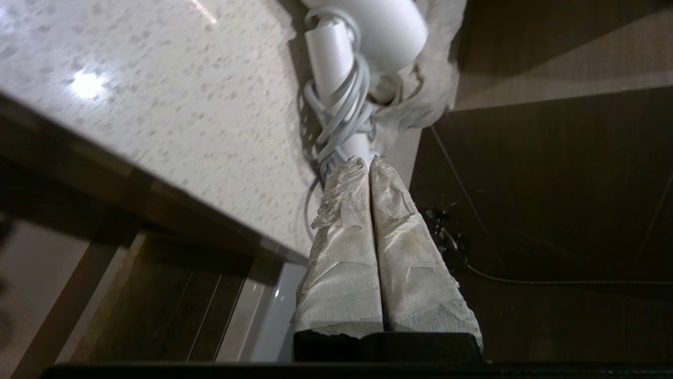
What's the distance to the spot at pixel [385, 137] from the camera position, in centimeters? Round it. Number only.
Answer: 39
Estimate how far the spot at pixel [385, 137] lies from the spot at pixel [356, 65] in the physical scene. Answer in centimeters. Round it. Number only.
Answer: 12
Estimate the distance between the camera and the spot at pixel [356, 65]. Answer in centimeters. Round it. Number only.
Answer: 28
